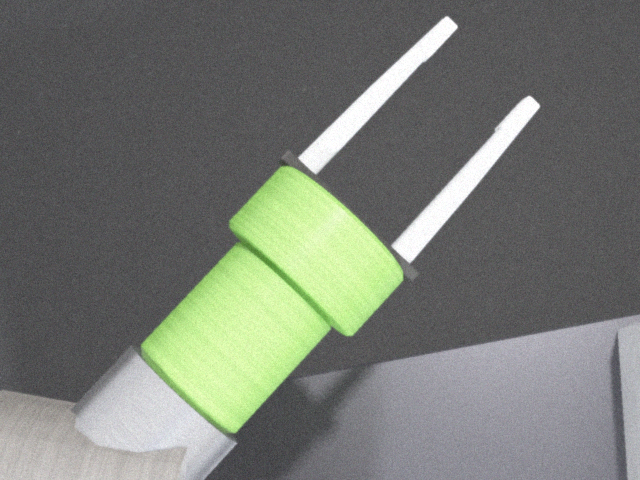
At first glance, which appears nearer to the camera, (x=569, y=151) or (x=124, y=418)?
(x=124, y=418)

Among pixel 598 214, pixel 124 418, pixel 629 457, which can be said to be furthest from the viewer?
pixel 598 214

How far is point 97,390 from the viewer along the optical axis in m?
0.51

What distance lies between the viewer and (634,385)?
719 millimetres

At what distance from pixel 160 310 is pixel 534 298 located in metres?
0.51

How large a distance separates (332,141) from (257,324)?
0.10 meters

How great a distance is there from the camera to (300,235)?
1.619 feet

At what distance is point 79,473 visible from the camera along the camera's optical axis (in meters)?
0.48

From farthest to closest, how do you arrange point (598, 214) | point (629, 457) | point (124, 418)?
1. point (598, 214)
2. point (629, 457)
3. point (124, 418)

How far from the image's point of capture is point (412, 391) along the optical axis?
76.2cm

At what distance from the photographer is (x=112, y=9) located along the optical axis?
1557mm

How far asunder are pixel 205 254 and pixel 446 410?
0.78 metres

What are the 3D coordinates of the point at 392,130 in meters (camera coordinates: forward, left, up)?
(1.511, -0.100, 0.152)

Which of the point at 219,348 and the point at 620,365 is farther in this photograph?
the point at 620,365

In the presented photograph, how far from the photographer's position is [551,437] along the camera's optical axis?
2.469 ft

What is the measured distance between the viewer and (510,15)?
1530 millimetres

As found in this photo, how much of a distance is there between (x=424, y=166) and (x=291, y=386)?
0.78 meters

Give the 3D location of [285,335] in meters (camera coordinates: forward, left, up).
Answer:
(0.502, 0.016, -0.044)

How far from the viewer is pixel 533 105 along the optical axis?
0.54 m

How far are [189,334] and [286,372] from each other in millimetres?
51

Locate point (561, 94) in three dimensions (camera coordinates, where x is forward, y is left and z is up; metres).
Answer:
(1.509, -0.334, 0.201)

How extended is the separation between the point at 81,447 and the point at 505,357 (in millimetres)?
365
